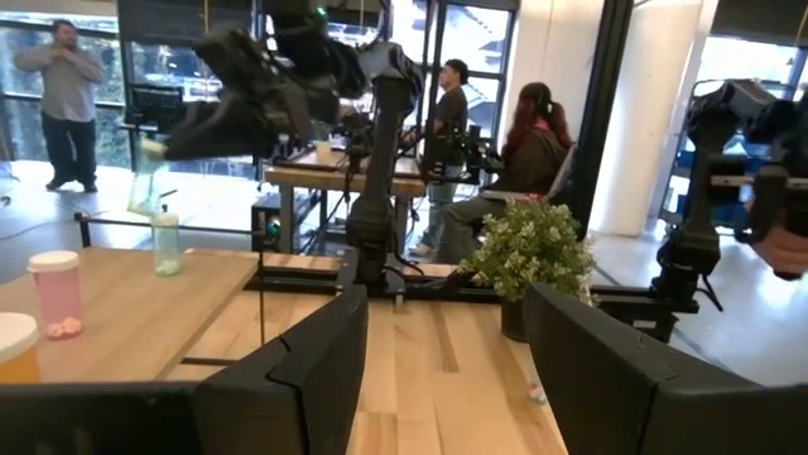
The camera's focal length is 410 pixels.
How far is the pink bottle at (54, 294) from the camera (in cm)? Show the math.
Real size ≈ 6.6 cm
Endpoints: (52, 252), (57, 339)
Size in pixels = sqrt((57 - 52)^2 + (339 - 252)^2) = 87 px
Depth = focal length * real size / size in pixels = 410 * 6.6 / 87 = 31.1 cm
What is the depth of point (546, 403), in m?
0.514
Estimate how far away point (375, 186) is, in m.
0.726
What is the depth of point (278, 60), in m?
0.422
